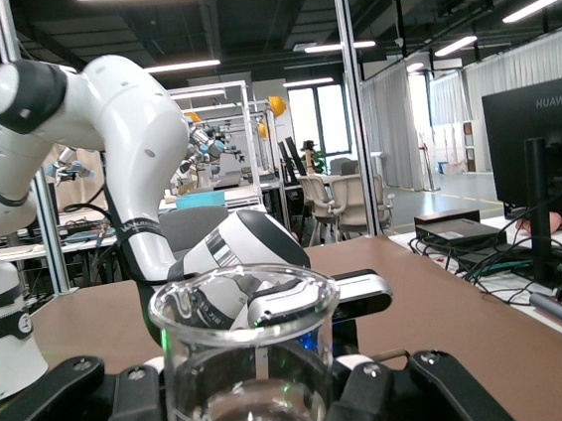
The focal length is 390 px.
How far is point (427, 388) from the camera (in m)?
0.104
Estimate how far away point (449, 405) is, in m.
0.094
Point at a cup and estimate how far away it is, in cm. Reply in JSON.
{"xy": [250, 370], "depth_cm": 9.7}
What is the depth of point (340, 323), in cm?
33.3
